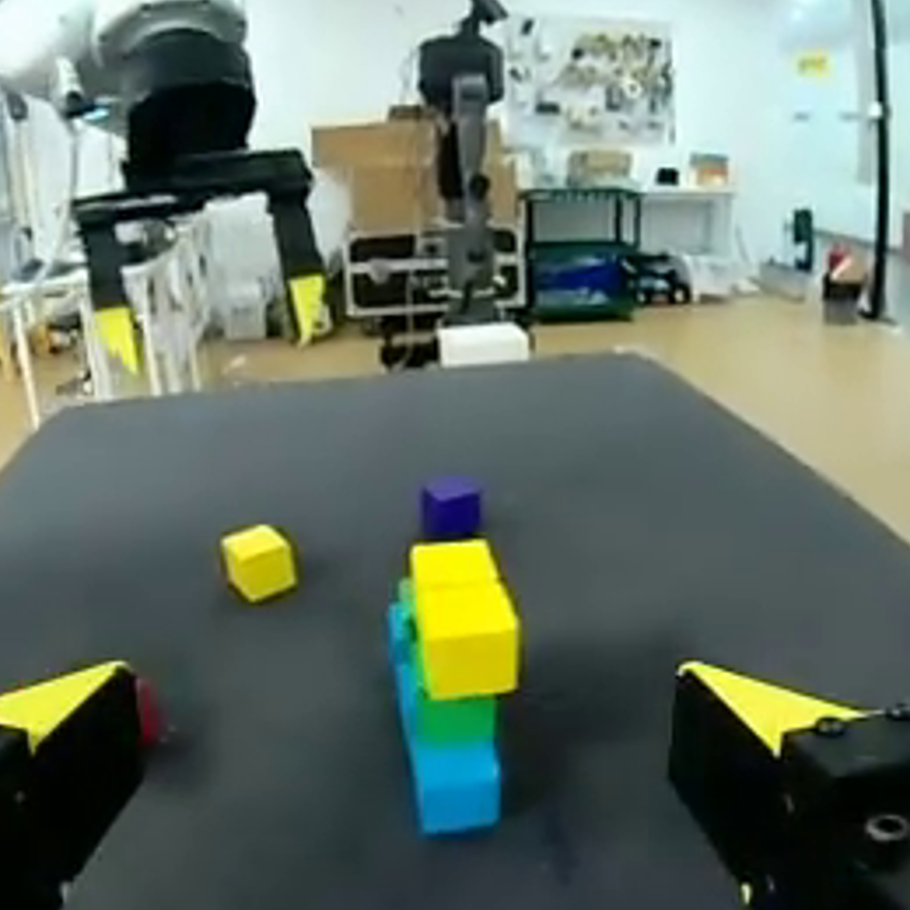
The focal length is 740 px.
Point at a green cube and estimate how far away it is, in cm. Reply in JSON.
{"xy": [446, 719], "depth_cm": 25.8}
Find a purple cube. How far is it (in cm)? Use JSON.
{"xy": [453, 502], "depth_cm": 46.8}
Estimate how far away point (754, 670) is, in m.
0.33
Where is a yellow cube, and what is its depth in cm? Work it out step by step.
Pixel: (467, 631)
Endpoints: (463, 588), (473, 693)
Span in pixels = sqrt((473 - 463)^2 + (693 - 588)^2) = 105 px
True span ≈ 3.7 cm
Distance = focal length * true span / span in pixels = 740 * 3.7 / 105 = 26.1 cm
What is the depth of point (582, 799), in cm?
26.5
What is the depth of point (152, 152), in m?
0.35
